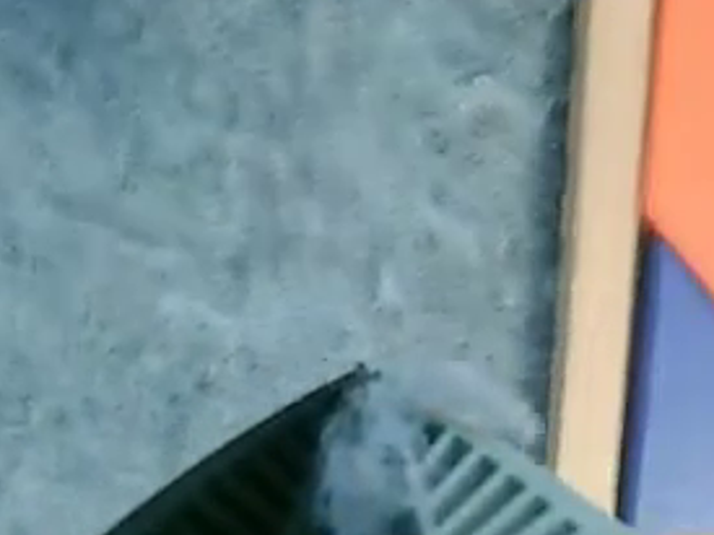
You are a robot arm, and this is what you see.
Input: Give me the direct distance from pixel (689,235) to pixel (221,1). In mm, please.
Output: It comes to 82 mm.
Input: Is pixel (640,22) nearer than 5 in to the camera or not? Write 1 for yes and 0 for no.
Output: 0
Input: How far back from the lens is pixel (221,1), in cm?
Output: Depth: 18.1 cm.
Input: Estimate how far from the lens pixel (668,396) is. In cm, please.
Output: The depth is 18.7 cm.
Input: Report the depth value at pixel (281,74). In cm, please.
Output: 18.3 cm.
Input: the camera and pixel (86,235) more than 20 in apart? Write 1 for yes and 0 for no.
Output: 0
